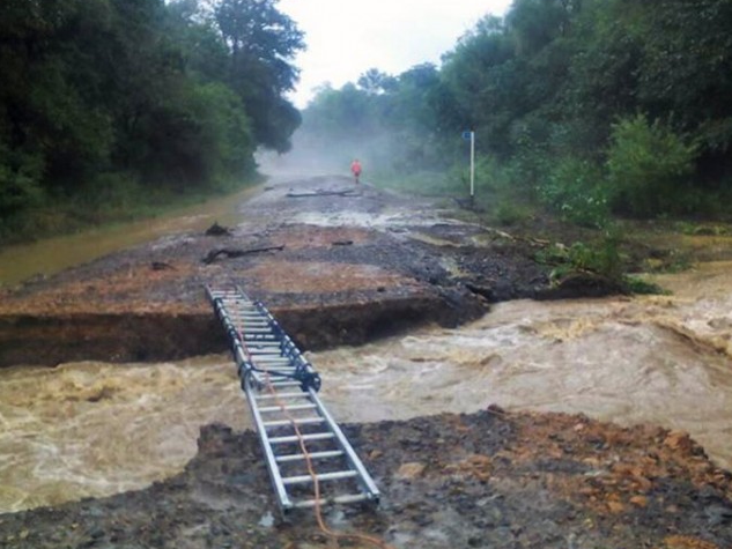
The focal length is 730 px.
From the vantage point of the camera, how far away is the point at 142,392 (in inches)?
252

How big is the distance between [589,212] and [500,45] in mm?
24448

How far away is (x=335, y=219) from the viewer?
19061mm

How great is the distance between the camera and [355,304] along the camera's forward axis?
8.11 meters

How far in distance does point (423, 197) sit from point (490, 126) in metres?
9.21

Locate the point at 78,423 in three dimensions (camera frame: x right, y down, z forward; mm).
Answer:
(-2277, 1180, 5721)

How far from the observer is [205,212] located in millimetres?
23974

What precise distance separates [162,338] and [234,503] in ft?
13.3

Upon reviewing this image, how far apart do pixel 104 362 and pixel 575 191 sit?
14692mm

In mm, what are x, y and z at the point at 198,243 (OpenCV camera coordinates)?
(-3209, -598, 13929)

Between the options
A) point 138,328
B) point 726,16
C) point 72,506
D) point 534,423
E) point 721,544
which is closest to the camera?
point 721,544

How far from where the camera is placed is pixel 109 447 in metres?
5.26

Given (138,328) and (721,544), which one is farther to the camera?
(138,328)

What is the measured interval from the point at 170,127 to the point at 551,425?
83.1 feet

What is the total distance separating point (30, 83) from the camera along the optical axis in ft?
55.6

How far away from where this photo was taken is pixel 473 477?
13.2 feet

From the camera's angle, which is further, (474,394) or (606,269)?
(606,269)

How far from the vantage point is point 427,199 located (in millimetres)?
26159

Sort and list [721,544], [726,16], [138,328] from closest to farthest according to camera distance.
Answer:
[721,544], [138,328], [726,16]

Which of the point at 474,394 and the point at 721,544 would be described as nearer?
the point at 721,544

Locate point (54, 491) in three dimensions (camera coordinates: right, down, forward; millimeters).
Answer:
(-1974, 1380, 4587)

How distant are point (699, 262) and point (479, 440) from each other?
8897mm

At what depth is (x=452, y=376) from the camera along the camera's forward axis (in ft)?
22.6
